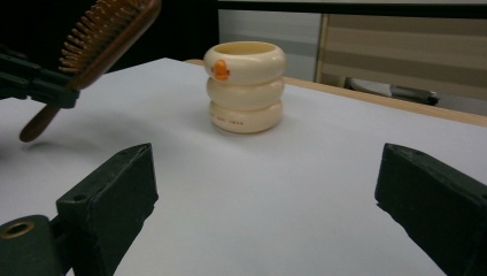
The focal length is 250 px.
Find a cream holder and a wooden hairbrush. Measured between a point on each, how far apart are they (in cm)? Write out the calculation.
Cream holder: pixel (244, 63), depth ≈ 27.8 cm
Wooden hairbrush: pixel (111, 25), depth ≈ 23.8 cm
Offset in the image plane ≈ 13.0 cm
Depth offset = 27.8 − 23.8 = 4.0 cm
Straight-line distance = √(offset in the image plane² + depth offset²) = √(13.0² + 4.0²) = 13.6 cm
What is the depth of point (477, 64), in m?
1.063
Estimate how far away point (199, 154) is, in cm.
29.4
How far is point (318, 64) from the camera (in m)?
1.453
